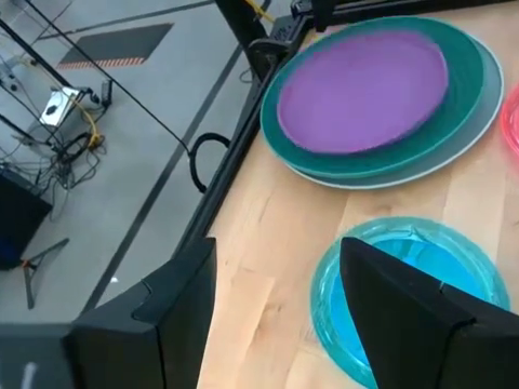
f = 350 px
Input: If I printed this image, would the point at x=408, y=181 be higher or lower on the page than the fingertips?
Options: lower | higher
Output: higher
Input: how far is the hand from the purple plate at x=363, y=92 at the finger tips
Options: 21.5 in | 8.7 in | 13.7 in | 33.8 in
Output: 13.7 in
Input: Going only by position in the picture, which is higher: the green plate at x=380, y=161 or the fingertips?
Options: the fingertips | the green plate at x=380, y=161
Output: the green plate at x=380, y=161
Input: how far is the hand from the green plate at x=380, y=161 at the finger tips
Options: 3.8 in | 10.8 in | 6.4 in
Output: 10.8 in
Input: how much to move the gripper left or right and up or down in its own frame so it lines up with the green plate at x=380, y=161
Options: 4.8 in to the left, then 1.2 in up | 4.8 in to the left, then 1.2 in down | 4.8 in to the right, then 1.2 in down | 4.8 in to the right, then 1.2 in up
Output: 4.8 in to the right, then 1.2 in down
